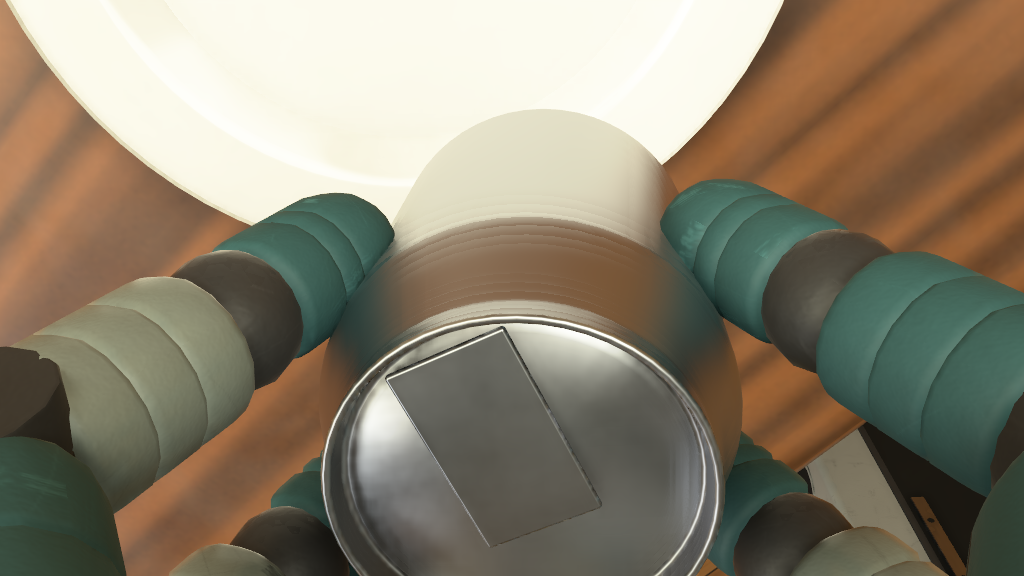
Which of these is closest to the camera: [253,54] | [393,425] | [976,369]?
[976,369]

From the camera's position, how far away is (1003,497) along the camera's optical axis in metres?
0.065

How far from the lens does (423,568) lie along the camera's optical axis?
10.5cm

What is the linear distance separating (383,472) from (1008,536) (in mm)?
62

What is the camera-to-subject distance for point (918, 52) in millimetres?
289

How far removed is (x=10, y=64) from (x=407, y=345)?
0.857 feet

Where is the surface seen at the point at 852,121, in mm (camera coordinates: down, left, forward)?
(-55, -112, 300)

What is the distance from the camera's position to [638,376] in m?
0.094

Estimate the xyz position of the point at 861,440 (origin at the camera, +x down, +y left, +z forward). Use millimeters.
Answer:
(135, -310, 809)

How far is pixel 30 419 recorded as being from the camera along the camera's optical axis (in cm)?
7.1

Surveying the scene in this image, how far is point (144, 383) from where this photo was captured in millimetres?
82

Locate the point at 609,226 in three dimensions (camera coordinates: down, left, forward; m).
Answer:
(-0.007, -0.011, 0.104)

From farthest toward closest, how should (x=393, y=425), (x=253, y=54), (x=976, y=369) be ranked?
(x=253, y=54) > (x=393, y=425) > (x=976, y=369)

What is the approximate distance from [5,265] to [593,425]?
11.69 inches

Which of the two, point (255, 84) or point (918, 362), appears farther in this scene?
point (255, 84)

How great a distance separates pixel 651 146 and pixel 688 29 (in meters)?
0.037

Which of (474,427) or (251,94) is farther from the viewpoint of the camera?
(251,94)

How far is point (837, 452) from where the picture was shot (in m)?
0.796

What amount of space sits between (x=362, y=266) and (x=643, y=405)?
38mm

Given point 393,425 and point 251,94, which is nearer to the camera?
point 393,425

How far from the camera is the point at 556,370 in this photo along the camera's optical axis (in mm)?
94

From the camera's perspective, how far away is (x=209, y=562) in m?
0.109
